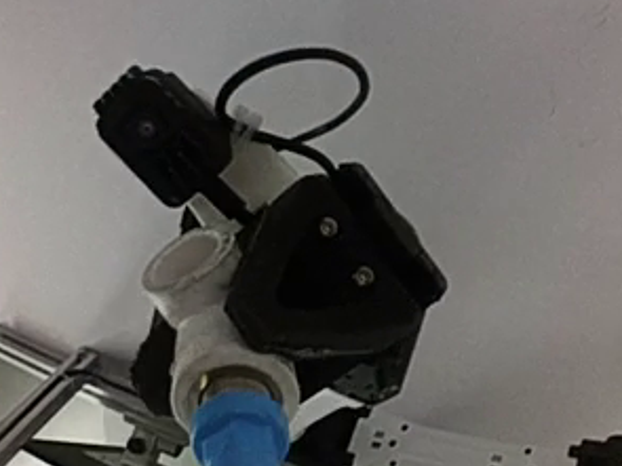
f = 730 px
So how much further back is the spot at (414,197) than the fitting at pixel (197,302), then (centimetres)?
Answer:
Estimated 48 centimetres.
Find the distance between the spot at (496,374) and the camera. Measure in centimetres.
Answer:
The spot at (496,374) sits about 76 centimetres away.
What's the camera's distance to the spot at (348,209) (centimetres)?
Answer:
26 centimetres.
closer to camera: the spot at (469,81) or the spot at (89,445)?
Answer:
The spot at (469,81) sits closer.
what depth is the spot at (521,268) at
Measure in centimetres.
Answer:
Maybe 70 centimetres.
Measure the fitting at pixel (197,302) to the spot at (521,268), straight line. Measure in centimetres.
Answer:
Somewhere around 53 centimetres.
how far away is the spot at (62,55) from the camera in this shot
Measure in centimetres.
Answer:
Around 79 centimetres.
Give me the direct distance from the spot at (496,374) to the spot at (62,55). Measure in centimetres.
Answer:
60 centimetres or so.
